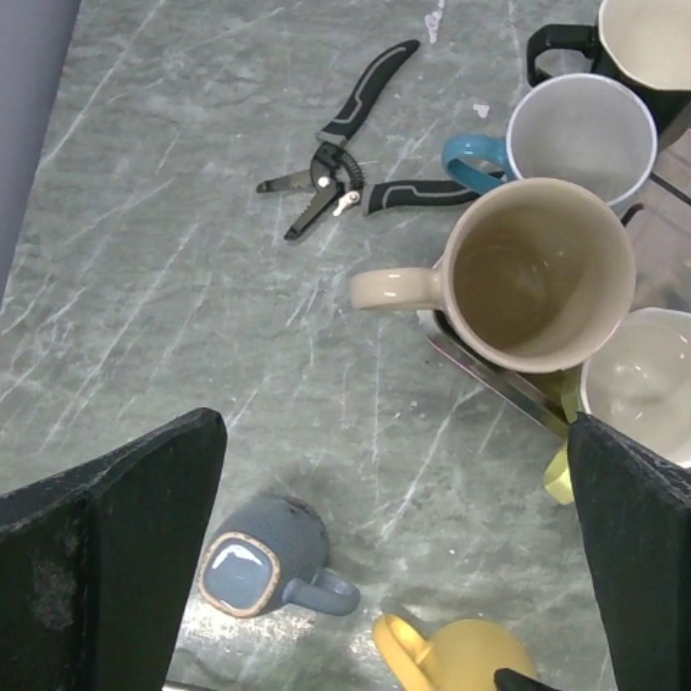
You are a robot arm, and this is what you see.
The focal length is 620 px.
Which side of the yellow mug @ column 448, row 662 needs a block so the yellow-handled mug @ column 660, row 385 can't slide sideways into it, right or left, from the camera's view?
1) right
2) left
1) right
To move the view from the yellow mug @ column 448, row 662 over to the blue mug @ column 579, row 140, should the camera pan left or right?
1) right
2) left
1) right
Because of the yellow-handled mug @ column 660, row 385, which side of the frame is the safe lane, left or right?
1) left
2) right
1) left
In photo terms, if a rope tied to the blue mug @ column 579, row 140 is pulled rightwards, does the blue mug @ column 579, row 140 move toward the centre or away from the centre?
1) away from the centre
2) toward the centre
1) away from the centre
